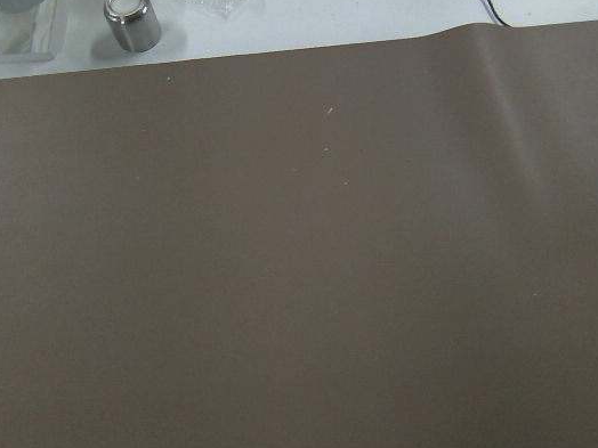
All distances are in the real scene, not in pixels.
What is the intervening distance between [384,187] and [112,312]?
25.1cm

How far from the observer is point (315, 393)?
39.7 cm

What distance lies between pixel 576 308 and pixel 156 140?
38.7 centimetres

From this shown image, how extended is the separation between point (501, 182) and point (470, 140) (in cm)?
4.9

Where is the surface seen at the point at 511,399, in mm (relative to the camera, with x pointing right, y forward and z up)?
(159, 391, -131)

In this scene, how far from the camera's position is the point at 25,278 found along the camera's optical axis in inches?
17.37

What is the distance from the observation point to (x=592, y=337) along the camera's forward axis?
0.408 meters

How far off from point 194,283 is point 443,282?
8.00 inches

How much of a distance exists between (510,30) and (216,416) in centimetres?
45.6

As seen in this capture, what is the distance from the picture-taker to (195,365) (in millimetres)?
408

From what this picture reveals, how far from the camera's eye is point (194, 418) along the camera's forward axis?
392 millimetres

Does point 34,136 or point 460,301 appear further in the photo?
point 34,136

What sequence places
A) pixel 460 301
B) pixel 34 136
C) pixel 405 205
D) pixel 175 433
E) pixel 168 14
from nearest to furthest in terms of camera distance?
pixel 175 433
pixel 460 301
pixel 405 205
pixel 34 136
pixel 168 14

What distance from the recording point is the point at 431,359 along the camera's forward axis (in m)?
0.405

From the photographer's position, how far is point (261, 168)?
478mm

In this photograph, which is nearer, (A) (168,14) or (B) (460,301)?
(B) (460,301)

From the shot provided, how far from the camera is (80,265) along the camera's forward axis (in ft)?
1.459

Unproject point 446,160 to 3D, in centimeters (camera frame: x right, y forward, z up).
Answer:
(13.2, 47.5, 5.7)

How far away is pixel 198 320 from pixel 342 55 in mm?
293

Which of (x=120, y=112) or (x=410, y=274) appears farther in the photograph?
(x=120, y=112)

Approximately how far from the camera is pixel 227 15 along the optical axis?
26.56 inches

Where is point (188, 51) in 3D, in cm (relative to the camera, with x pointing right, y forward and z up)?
(-13.3, 65.1, 20.8)

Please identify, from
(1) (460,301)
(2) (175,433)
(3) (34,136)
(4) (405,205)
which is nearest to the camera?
(2) (175,433)
